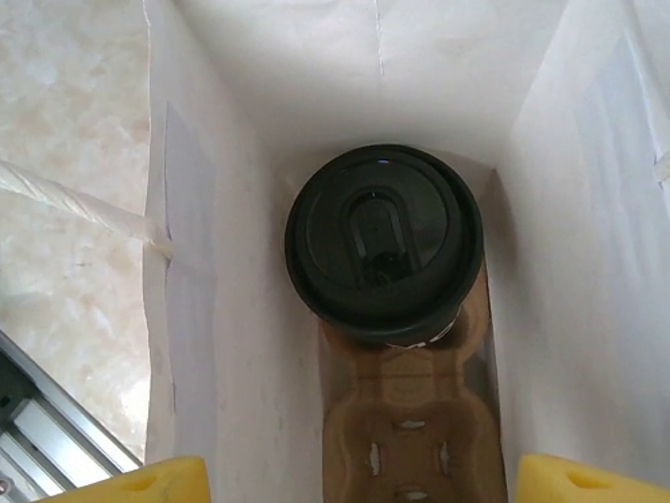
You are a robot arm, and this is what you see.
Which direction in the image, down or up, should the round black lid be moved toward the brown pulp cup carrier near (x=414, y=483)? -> down
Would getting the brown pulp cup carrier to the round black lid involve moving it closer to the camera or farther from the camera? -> closer
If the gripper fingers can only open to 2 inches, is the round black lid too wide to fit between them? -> yes
